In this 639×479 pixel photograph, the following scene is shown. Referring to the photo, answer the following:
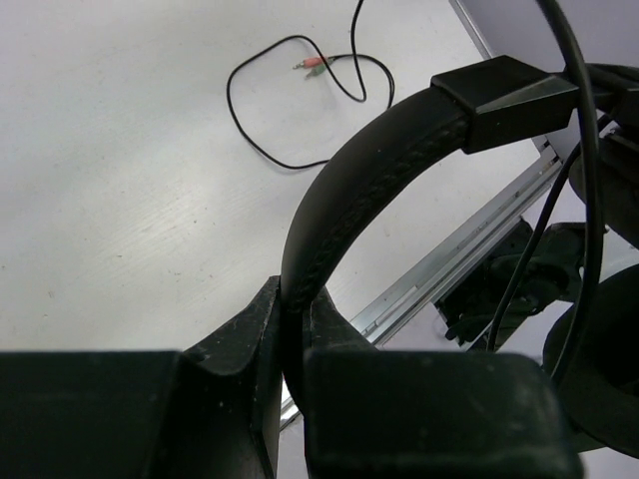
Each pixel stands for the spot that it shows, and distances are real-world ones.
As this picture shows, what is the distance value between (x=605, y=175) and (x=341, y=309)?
1.198 feet

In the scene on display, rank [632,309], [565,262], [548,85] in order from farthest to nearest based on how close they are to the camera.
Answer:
1. [565,262]
2. [632,309]
3. [548,85]

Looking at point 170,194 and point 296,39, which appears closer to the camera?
point 170,194

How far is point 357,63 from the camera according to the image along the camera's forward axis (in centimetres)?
51.1

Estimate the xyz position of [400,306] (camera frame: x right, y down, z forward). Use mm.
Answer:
(109, 78, 483)

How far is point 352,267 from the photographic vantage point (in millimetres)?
470

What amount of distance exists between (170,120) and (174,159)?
43 mm

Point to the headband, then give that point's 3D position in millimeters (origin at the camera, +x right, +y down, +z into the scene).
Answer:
(338, 190), at (7, -13, 99)

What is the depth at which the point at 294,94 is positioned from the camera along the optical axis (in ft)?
1.548

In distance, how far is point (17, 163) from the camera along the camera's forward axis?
0.361 meters

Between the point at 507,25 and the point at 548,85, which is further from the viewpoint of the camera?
the point at 507,25

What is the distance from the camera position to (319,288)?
0.352 feet

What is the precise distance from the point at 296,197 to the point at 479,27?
447 millimetres

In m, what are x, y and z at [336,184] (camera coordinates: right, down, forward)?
(0.006, -0.015, 0.100)

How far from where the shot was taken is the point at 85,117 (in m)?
0.386

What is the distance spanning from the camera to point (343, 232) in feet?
0.322

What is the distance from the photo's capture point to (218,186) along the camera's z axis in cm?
42.5

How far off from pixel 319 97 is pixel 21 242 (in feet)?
1.161
